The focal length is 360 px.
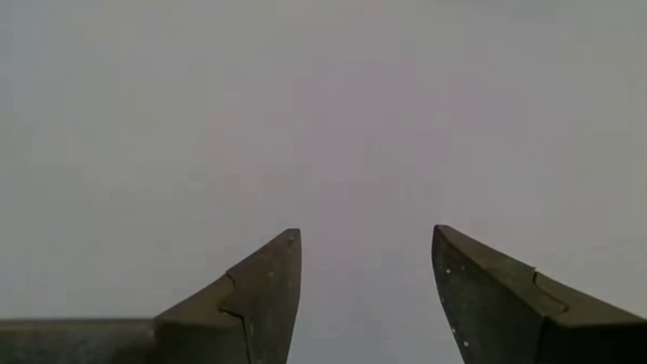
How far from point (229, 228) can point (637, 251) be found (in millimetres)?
201

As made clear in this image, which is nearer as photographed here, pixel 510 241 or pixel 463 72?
pixel 510 241

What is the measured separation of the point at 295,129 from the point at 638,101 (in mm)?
205

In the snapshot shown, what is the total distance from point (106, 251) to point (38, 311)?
0.032 m

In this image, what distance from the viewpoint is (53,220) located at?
15.3 cm

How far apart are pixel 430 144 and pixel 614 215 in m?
0.103

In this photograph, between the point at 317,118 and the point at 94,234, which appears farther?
the point at 317,118

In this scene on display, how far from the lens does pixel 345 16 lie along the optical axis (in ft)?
0.679

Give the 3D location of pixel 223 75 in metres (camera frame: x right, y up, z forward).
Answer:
(-0.052, 0.055, 0.185)

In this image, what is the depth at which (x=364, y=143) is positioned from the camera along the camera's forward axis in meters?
0.180

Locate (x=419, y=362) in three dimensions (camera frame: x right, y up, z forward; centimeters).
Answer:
(4.1, -7.6, 14.8)

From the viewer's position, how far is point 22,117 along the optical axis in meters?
0.167

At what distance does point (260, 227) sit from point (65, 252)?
81 mm

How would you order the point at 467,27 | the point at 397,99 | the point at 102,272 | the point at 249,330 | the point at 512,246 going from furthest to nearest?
the point at 467,27, the point at 397,99, the point at 512,246, the point at 102,272, the point at 249,330

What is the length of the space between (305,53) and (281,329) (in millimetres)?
154

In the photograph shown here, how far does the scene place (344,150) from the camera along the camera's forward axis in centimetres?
17.8

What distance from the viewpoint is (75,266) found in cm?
14.8

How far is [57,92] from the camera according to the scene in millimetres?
173

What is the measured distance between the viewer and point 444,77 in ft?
0.654

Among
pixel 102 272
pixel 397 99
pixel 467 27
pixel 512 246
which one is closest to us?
pixel 102 272

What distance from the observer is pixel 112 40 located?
0.610 ft

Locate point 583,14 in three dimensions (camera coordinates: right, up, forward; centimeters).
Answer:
(16.9, 10.9, 22.8)

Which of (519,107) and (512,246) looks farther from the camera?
(519,107)
